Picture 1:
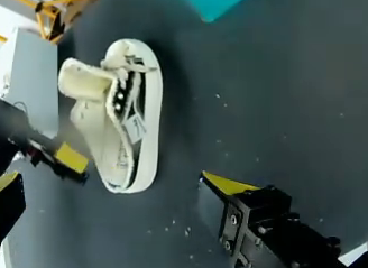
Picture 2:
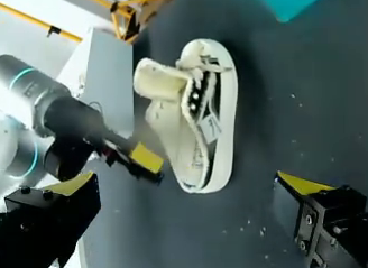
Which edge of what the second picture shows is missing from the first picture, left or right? left
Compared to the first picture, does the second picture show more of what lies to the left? yes
